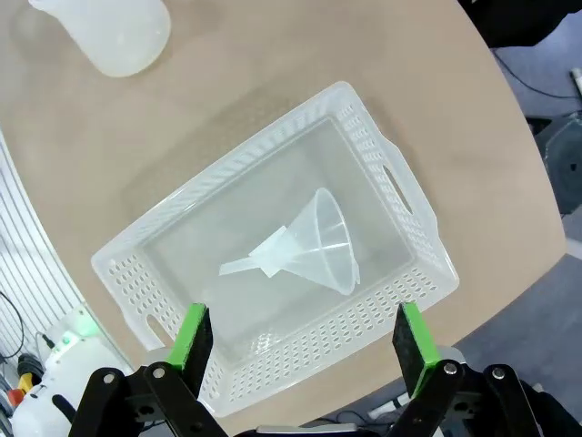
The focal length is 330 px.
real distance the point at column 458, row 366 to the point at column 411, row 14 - 37 centimetres.
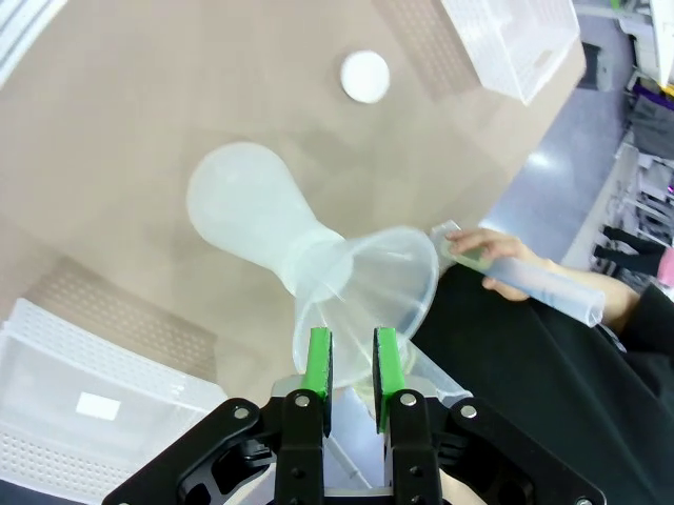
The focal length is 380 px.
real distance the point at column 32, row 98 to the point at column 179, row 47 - 13 centimetres.
